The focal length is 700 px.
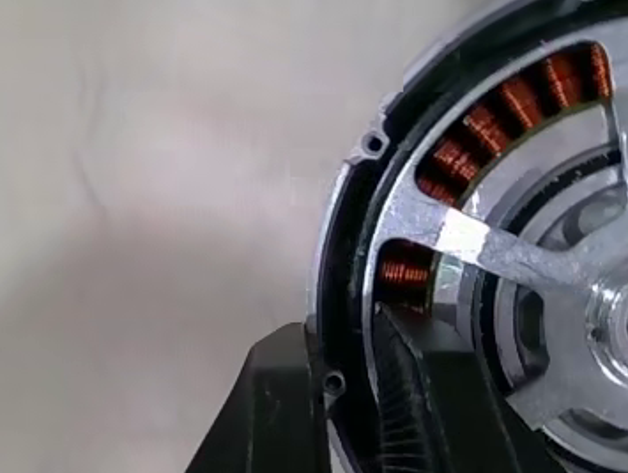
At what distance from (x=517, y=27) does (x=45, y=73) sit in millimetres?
106

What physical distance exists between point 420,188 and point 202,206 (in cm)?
6.5

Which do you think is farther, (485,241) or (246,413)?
(485,241)

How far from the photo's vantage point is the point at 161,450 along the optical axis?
151 mm

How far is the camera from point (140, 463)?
152mm

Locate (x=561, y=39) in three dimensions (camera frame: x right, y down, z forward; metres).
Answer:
(0.031, -0.025, 0.090)

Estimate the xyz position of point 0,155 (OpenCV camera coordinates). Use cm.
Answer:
(-7.3, -1.9, 15.8)

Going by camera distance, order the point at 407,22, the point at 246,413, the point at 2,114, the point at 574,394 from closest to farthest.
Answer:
1. the point at 246,413
2. the point at 574,394
3. the point at 407,22
4. the point at 2,114

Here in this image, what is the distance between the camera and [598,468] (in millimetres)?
92

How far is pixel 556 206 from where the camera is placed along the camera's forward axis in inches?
3.65

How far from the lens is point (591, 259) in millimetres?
89

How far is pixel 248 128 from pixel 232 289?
0.110 ft

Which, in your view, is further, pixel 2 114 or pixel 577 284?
pixel 2 114

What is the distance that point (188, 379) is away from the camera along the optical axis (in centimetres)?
14.9

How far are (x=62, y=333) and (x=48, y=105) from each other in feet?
0.170

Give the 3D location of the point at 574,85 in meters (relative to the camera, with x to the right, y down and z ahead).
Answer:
(0.033, -0.019, 0.091)

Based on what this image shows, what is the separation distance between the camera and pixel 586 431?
91 millimetres

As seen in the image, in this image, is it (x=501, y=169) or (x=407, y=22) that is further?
(x=407, y=22)

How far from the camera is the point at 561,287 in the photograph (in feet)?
0.293

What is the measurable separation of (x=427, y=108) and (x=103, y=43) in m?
0.086

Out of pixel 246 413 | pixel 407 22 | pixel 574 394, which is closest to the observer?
pixel 246 413

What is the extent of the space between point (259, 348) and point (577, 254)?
0.042 metres

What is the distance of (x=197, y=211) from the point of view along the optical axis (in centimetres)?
14.7
